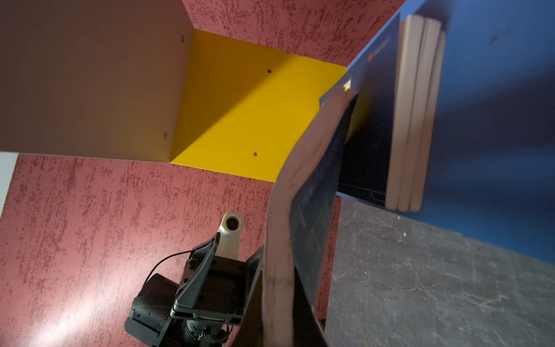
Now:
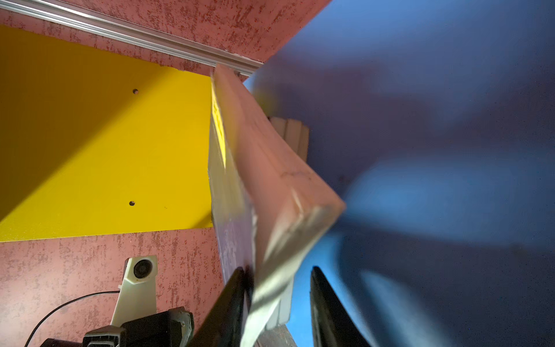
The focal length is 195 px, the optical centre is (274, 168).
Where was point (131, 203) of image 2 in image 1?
[255, 154]
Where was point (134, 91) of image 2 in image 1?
[268, 71]
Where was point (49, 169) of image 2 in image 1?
[212, 121]
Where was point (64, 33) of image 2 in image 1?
hidden
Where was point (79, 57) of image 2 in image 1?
[240, 49]
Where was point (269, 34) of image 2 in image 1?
[363, 42]
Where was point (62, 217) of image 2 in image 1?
[213, 155]
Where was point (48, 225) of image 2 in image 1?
[205, 159]
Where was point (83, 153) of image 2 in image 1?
[232, 112]
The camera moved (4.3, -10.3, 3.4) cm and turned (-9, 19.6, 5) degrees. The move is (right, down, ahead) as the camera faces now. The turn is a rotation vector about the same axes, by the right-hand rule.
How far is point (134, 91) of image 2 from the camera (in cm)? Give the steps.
Same point in image 1: (268, 71)
Lens distortion: small, but non-square pixels can throw off triangulation
Depth ≈ 23.4 cm
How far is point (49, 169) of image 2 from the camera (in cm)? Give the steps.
Same point in image 1: (212, 121)
Lens distortion: small
With the camera's turn undone = (212, 121) rotated by (9, -19.6, -5) degrees = (112, 84)
Parallax in y = 84 − 169 = -85 px
Pixels from centre = 84 − 168 = -84 px
Depth = (focal length × move down − pixels from centre × move ahead) / parallax = (195 × (-10.3) − (-84) × 3.4) / (-85) = (-2008.5 − (-285.6)) / (-85) = -1722.9 / (-85) = 20.3 cm
